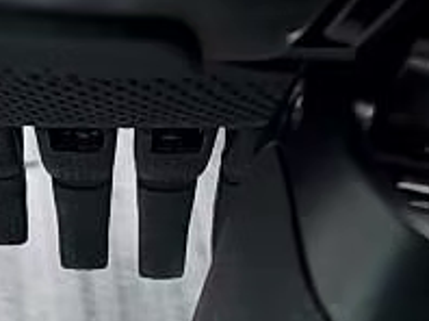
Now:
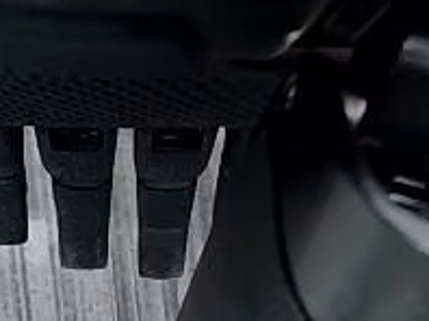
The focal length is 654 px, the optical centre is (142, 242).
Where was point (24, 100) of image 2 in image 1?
on the gripper
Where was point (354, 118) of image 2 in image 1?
on the gripper
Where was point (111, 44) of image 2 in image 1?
on the gripper
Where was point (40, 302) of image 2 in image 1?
out of view
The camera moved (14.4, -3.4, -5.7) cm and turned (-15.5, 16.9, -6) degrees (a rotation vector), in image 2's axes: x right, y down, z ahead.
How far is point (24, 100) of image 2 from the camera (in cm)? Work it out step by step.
Same point in image 1: it moves with the camera, so can't triangulate
Estimated depth ≈ 8.4 cm
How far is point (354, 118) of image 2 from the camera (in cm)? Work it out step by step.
Same point in image 1: it moves with the camera, so can't triangulate
Estimated depth ≈ 5.4 cm
